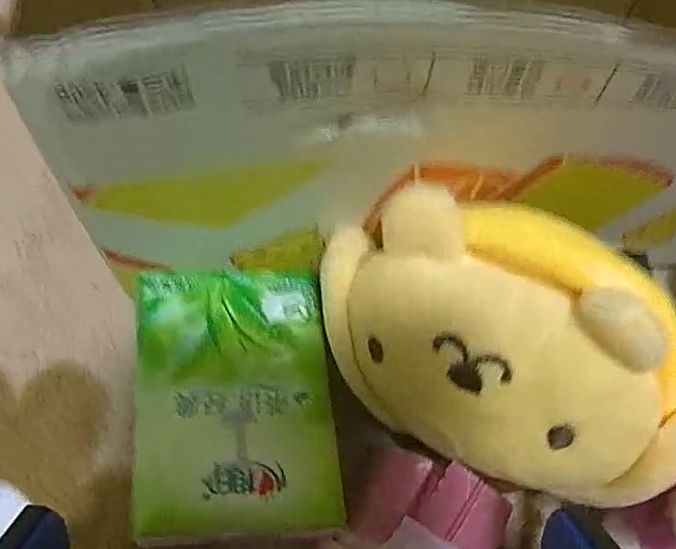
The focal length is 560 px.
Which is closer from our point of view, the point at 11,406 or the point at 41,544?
the point at 41,544

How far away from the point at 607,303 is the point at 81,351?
0.526ft

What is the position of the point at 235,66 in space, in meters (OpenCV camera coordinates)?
(-0.019, -0.039, 0.099)

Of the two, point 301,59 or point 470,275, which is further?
point 470,275

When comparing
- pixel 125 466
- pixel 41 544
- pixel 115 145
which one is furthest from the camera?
pixel 125 466

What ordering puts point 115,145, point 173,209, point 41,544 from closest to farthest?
1. point 41,544
2. point 115,145
3. point 173,209

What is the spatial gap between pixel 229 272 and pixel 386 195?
0.164ft

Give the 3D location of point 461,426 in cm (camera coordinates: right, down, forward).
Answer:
(2.9, 3.5, 12.6)

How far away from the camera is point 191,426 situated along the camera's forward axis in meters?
0.13

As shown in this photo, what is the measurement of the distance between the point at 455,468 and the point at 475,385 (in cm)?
2.7

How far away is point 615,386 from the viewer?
0.11 meters

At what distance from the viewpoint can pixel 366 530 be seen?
0.14 meters

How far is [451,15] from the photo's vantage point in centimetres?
9.3

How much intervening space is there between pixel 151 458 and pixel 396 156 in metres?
0.09

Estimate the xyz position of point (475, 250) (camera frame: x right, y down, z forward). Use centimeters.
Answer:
(3.2, -0.6, 13.0)

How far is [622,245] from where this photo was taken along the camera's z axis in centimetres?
18.4

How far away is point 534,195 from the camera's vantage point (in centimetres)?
15.1

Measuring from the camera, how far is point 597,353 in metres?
0.11

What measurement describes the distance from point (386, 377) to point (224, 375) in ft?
0.14

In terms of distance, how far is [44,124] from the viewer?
0.337 feet

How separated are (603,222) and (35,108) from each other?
163 mm

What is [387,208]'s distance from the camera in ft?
0.46

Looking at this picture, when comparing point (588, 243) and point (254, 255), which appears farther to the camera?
point (254, 255)
